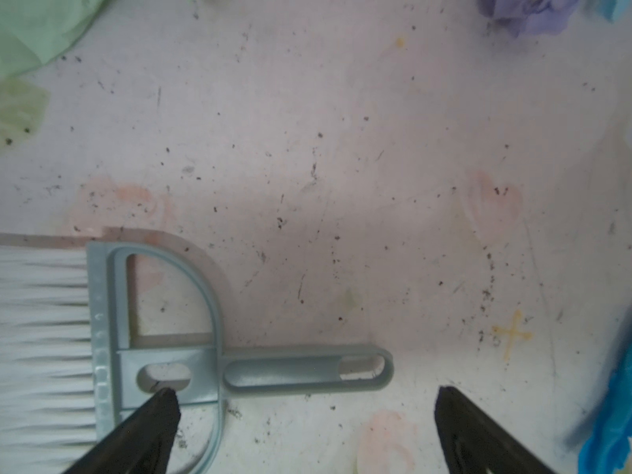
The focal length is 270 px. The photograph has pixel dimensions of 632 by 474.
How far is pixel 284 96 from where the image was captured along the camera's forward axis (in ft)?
0.388

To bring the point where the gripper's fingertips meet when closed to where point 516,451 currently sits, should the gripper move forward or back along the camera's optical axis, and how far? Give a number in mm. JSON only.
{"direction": "back", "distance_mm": 27}

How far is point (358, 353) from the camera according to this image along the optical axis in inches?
4.98

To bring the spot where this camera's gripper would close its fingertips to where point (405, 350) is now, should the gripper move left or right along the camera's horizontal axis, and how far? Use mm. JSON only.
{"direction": "right", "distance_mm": 50}

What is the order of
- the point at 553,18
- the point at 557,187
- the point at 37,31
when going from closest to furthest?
the point at 37,31 → the point at 553,18 → the point at 557,187

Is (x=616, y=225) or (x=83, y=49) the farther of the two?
(x=616, y=225)

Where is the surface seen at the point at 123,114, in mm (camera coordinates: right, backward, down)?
(-77, -106, -46)

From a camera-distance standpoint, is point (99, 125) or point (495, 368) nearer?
point (99, 125)

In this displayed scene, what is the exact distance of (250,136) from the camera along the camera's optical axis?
0.380ft

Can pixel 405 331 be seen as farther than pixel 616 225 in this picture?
No

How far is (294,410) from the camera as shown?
123mm

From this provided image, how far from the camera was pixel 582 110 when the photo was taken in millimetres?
149

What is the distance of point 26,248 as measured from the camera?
100mm

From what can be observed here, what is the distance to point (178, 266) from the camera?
4.36 inches

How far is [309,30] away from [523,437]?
0.747 ft

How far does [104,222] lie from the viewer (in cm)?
10.6

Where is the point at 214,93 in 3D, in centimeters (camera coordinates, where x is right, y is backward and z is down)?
(-4.3, -11.3, -5.6)

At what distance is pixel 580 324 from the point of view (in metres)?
0.154

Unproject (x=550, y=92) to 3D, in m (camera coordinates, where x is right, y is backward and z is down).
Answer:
(0.120, -0.145, -0.069)

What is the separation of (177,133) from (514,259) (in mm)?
174

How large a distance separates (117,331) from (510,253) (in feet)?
0.629

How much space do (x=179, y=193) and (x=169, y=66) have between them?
4.8 centimetres

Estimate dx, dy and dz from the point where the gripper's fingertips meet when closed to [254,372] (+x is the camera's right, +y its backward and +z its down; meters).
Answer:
(-0.024, -0.027, 0.003)

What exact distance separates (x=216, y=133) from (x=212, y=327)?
0.258ft

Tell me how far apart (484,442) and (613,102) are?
186mm

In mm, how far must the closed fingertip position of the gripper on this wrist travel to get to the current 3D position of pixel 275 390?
34

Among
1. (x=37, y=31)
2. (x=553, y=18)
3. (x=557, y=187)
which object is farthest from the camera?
(x=557, y=187)
